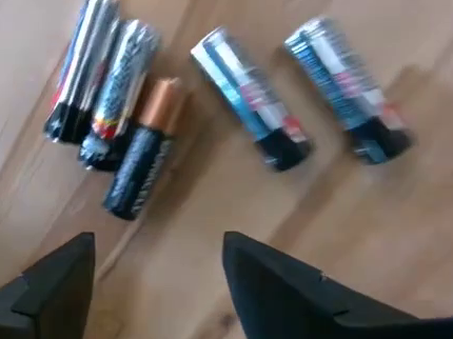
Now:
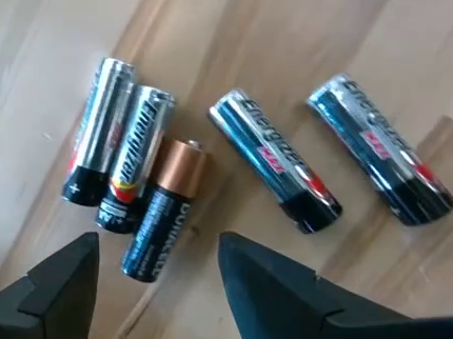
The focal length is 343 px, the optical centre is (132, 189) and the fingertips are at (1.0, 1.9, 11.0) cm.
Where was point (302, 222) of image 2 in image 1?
[274, 160]
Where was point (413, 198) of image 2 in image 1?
[377, 137]
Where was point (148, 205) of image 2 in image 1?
[129, 143]
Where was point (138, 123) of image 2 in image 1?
[122, 60]
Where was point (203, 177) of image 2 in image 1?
[184, 115]
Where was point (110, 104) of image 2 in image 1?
[95, 40]
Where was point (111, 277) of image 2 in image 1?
[91, 216]
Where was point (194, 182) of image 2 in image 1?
[175, 120]
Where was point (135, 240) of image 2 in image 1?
[116, 178]
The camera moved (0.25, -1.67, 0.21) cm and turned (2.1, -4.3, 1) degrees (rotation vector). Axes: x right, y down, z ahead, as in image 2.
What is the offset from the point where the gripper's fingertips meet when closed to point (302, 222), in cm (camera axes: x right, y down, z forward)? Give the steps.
In image 1: (274, 160)
Lens distortion: small
With the camera's turn undone = (274, 160) rotated by (-2.1, 4.3, -1) degrees = (304, 169)
Shift in y = 169 - 222 = -53 px
Pixels from centre = 169 - 189 = -20 px
Depth = (focal length * move down - pixels from centre * move ahead) / shift = (343 * (-1.67) - (-20) * 0.21) / (-53) = (-572.81 - (-4.2)) / (-53) = -568.61 / (-53) = 10.7 cm
Right of the camera = (x - centre x) * depth / focal length = (302 - 132) * 10.7 / 343 = 5.3 cm
Down from the camera = (y - centre y) * depth / focal length = (222 - 189) * 10.7 / 343 = 1.0 cm
From the fingertips = (right, down, depth) - fingertips = (5.3, 1.0, 10.7) - (1.0, 1.9, 11.0) = (4.3, -0.9, -0.3) cm
If I closed now, would that point be between the fingertips? maybe
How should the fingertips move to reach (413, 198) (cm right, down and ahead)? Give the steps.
In image 1: (377, 137)
Lens distortion: small
With the camera's turn undone = (377, 137) rotated by (-2.1, 4.3, -1) degrees = (416, 142)
Shift in y = 142 - 198 = -56 px
Pixels from centre = 142 - 189 = -47 px
Depth = (focal length * move down - pixels from centre * move ahead) / shift = (343 * (-1.67) - (-47) * 0.21) / (-56) = (-572.81 - (-9.87)) / (-56) = -562.94 / (-56) = 10.1 cm
Right of the camera = (x - centre x) * depth / focal length = (413 - 132) * 10.1 / 343 = 8.3 cm
Down from the camera = (y - centre y) * depth / focal length = (198 - 189) * 10.1 / 343 = 0.3 cm
From the fingertips = (right, down, depth) - fingertips = (8.3, 0.3, 10.1) - (1.0, 1.9, 11.0) = (7.3, -1.6, -0.9) cm
If I closed now, would that point be between the fingertips? no
